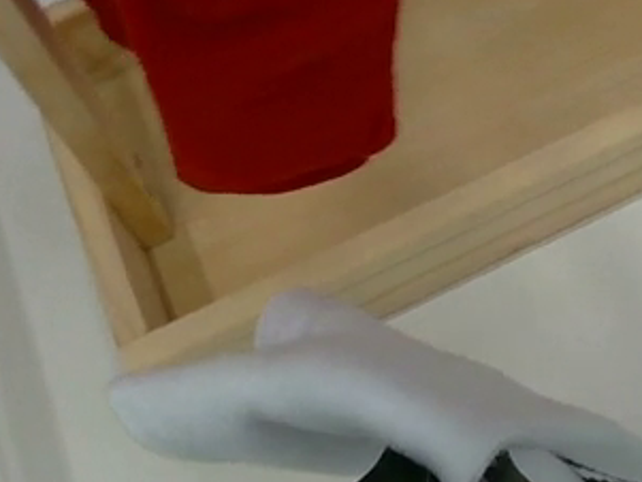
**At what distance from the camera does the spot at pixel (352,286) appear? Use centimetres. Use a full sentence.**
The spot at pixel (352,286) appears at a camera distance of 35.5 cm.

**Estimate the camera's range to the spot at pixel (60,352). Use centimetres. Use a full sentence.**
In this image, the depth of the spot at pixel (60,352) is roughly 41.9 cm.

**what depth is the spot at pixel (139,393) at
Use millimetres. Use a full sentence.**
The distance from the camera to the spot at pixel (139,393) is 147 mm.

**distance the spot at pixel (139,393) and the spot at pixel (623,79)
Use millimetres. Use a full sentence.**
In the real scene, the spot at pixel (139,393) and the spot at pixel (623,79) are separated by 356 mm, point to point.

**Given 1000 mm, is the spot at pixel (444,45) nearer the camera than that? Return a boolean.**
True

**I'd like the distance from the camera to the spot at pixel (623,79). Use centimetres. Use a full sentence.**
The spot at pixel (623,79) appears at a camera distance of 42.8 cm.

